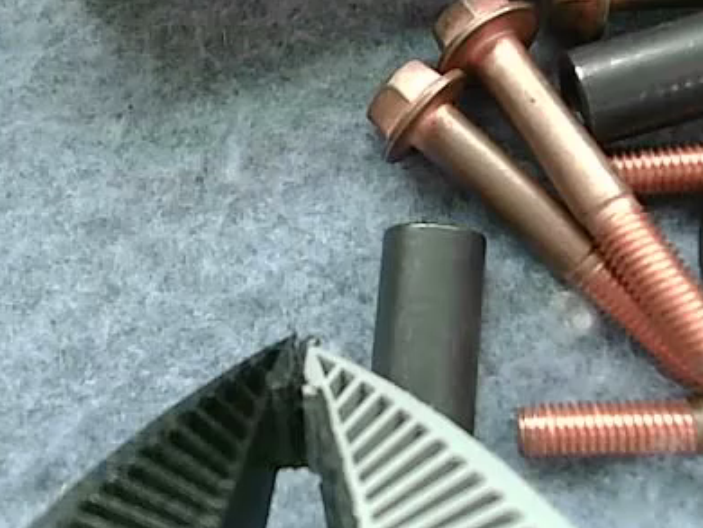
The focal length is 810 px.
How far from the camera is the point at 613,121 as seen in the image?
0.453 ft

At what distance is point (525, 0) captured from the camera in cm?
15.7

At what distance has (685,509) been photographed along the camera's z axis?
0.443ft

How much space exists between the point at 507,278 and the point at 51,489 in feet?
0.299

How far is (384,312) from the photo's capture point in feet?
0.444

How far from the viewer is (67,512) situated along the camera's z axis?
9.2 cm

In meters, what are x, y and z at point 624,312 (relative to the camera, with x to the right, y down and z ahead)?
(0.045, 0.008, 0.137)

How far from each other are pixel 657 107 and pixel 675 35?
1.2cm

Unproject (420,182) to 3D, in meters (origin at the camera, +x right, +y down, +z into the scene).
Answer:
(0.013, -0.015, 0.152)

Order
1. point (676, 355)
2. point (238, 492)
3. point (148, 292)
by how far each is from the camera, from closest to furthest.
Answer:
1. point (238, 492)
2. point (676, 355)
3. point (148, 292)

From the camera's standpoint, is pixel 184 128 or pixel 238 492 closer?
pixel 238 492

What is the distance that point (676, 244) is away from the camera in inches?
5.67

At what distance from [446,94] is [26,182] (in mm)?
85

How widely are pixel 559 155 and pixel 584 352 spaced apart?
0.112 feet

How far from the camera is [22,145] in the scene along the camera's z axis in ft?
0.538

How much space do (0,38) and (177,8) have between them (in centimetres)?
3.9

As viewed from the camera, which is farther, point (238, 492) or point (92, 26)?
point (92, 26)

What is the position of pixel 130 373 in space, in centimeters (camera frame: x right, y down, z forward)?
(-4.1, 2.0, 15.1)

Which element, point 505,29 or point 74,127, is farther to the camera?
point 74,127

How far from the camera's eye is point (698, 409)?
0.430 ft

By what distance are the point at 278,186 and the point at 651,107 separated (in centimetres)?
6.8

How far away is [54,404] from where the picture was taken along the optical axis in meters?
0.152

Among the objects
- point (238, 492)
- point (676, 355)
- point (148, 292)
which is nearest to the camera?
point (238, 492)
